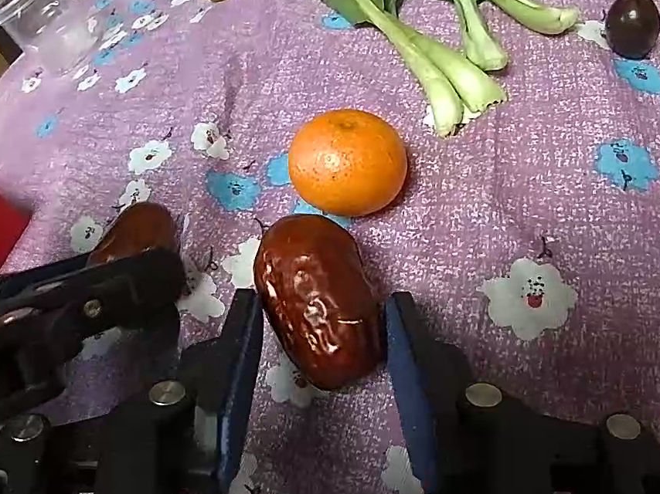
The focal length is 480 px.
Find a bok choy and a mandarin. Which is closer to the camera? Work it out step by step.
Bok choy: at (479, 37), depth ≈ 18.1 cm
Mandarin: at (347, 161), depth ≈ 13.9 cm
Comparison: 13.9 < 18.1
Answer: mandarin
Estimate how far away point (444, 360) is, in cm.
9.0
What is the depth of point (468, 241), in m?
0.14
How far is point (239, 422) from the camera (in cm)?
7.9
